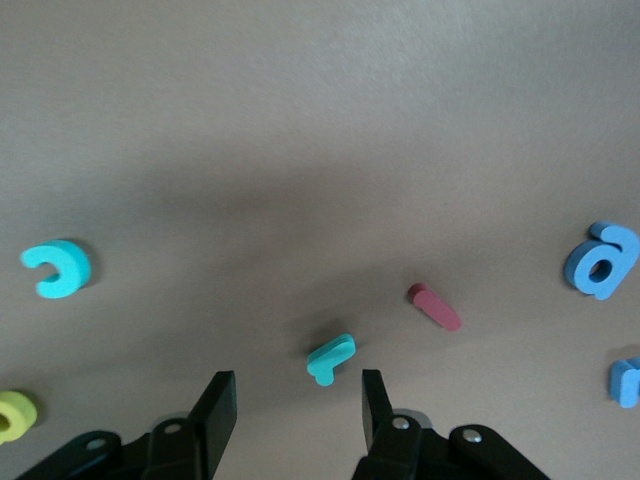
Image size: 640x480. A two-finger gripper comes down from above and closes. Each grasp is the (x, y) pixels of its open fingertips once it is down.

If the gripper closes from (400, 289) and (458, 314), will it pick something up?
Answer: No

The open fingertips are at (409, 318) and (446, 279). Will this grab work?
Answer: Yes

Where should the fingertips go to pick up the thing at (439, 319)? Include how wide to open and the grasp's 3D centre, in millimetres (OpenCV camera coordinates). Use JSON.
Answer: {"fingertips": [[413, 329], [459, 282]], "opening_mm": 32, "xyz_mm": [54, 30, 186]}

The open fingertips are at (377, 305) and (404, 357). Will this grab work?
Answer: No

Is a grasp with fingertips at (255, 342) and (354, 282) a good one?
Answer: No

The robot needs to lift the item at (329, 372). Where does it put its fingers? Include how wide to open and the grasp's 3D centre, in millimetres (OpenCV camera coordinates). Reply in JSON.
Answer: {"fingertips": [[296, 334], [360, 370]], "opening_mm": 38, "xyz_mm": [3, 54, 191]}

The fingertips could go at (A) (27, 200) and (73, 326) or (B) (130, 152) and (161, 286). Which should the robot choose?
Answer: A

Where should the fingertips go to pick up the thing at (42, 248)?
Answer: [[27, 220], [98, 305]]

